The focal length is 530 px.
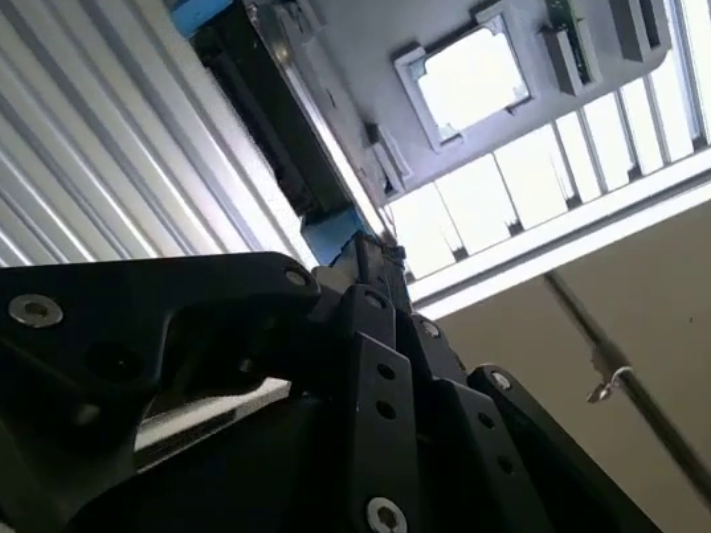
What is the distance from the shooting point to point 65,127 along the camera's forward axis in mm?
313

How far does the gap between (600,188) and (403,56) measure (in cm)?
15.2

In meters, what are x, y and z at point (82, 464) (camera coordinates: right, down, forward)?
(-0.037, 0.027, 0.070)

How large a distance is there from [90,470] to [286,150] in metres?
0.12

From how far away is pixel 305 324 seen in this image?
0.11 m

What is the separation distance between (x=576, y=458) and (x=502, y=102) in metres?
0.23

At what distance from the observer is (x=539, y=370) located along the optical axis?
1219 millimetres

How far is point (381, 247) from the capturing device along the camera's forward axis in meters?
0.16

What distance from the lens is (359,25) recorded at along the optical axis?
284mm

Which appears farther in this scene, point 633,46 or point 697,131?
point 697,131

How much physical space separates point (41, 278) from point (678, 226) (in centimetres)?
119.2

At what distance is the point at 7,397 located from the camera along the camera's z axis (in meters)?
0.07

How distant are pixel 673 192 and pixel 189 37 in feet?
1.03

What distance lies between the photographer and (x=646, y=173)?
1.083 ft

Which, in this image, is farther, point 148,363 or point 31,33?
point 31,33

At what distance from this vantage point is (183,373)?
0.10 meters

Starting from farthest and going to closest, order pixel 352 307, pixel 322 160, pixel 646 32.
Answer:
pixel 646 32, pixel 322 160, pixel 352 307

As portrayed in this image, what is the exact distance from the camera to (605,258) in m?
1.08

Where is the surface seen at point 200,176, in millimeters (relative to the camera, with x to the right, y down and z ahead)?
(-97, -56, 328)

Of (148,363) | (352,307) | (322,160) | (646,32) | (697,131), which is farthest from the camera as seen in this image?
(697,131)

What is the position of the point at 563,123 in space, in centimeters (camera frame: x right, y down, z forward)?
(12.4, -8.5, 31.4)

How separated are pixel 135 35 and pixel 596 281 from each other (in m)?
1.03

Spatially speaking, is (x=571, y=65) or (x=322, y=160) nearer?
(x=322, y=160)
